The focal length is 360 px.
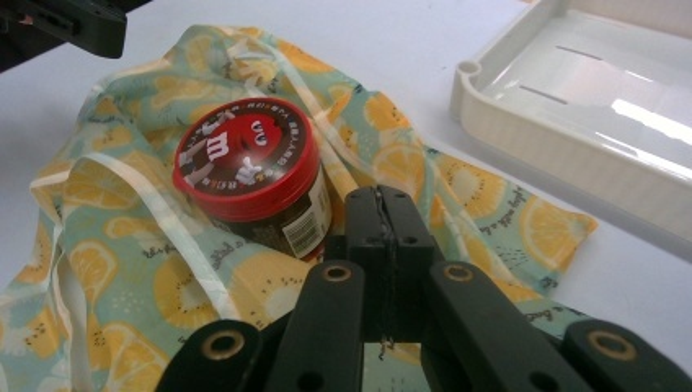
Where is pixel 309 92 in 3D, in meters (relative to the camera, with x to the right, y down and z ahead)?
(-0.022, -0.064, 0.219)

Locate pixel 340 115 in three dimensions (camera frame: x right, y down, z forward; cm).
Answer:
(-0.3, -4.7, 21.0)

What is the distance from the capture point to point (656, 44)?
0.280m

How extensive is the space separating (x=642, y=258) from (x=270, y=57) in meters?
0.245

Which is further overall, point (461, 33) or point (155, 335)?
point (461, 33)

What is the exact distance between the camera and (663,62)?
0.269 meters

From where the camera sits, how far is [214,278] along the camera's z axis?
145 millimetres

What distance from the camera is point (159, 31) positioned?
376 mm

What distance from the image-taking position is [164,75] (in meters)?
0.238

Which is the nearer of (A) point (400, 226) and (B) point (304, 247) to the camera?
(A) point (400, 226)

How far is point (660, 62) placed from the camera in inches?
10.59

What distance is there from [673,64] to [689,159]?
0.314 feet

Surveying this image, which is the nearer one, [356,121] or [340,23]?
[356,121]

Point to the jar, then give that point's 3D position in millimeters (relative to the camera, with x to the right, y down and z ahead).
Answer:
[245, 160], at (-43, -15, 153)

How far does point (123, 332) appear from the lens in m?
0.151

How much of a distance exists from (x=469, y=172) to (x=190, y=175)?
0.494 feet

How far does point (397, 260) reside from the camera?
0.076 m

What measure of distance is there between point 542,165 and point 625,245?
0.061 metres
